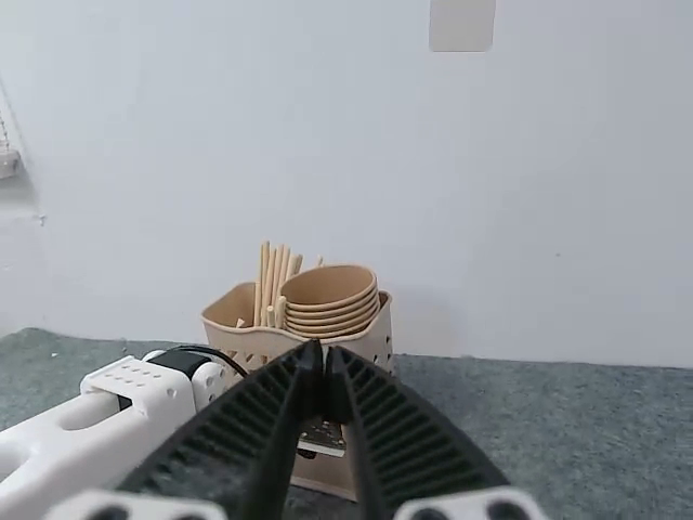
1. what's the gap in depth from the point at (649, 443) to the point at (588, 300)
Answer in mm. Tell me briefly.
116 mm.
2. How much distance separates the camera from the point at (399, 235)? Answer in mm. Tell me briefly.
About 547 mm from the camera.
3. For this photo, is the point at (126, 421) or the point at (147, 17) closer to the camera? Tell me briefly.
I'd say the point at (126, 421).
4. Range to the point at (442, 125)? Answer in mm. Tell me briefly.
Roughly 492 mm from the viewpoint.
